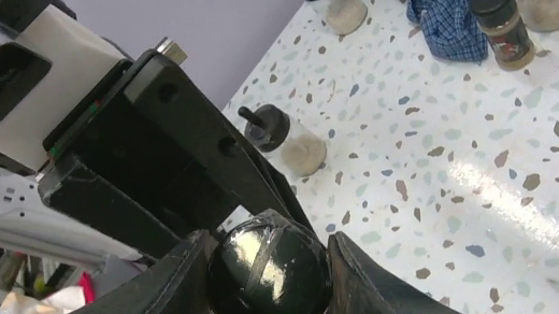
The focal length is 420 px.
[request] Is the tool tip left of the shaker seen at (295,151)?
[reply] yes
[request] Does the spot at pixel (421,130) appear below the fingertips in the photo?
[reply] no
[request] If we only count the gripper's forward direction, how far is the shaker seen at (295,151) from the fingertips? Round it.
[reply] 32 centimetres
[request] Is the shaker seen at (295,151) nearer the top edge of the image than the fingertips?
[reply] yes
